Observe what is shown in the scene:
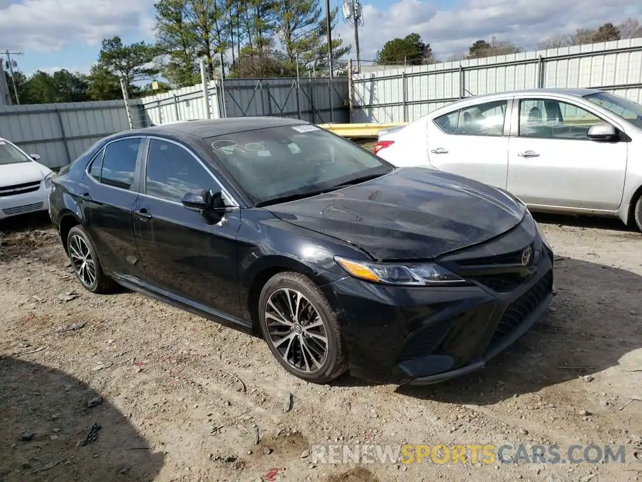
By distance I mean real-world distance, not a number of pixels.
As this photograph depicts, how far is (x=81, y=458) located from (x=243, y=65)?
36.4 m

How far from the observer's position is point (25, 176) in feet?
29.5

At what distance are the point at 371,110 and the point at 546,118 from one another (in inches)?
778

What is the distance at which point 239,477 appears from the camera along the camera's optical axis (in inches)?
103

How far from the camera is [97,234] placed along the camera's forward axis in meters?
4.83

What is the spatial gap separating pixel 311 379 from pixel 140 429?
1.05 metres

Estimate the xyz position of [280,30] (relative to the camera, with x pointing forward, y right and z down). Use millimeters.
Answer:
(41719, -3238, -16625)

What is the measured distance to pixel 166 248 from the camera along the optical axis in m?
3.98

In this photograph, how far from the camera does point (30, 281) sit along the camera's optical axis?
604cm

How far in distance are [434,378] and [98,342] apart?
112 inches

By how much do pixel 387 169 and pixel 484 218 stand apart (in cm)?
130

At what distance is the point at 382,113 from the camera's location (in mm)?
24703

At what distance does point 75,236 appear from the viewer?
5.28 metres

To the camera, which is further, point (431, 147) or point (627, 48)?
point (627, 48)

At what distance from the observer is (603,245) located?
551cm

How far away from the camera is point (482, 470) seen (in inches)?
98.0

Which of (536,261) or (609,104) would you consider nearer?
(536,261)

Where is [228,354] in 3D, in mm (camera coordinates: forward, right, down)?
(3887, -679, 838)

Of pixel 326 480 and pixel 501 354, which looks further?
pixel 501 354

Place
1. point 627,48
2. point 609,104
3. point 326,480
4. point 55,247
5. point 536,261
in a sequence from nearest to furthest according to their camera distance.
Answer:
point 326,480, point 536,261, point 609,104, point 55,247, point 627,48

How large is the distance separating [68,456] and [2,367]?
1545 mm

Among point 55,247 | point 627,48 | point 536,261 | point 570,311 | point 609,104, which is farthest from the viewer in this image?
point 627,48

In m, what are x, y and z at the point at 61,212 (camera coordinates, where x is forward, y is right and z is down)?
(5.32, -2.62, -0.29)
